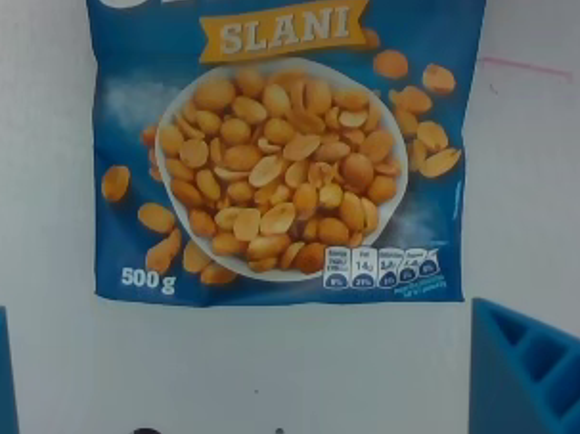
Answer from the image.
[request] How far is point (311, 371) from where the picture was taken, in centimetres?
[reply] 54 cm.
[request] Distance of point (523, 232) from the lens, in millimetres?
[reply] 503 mm.
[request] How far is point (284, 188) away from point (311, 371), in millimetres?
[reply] 119 mm.
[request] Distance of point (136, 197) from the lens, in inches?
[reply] 18 in.
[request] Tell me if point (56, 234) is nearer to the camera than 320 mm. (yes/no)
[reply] No.
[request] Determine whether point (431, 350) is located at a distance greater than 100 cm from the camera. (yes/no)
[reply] No.
